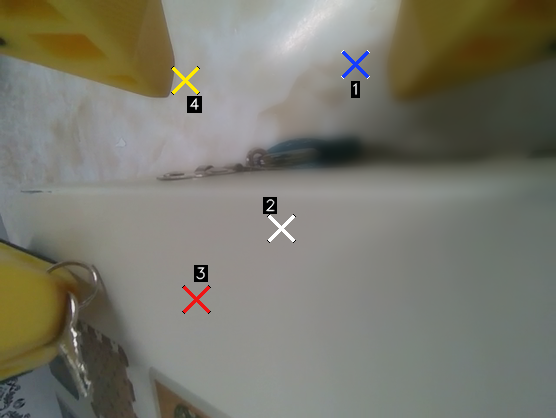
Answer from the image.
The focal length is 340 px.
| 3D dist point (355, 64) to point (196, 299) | 100 mm |
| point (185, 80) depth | 185 mm |
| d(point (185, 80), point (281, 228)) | 162 mm |
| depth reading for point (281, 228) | 51 mm |
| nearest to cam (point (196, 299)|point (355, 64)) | Point (196, 299) |
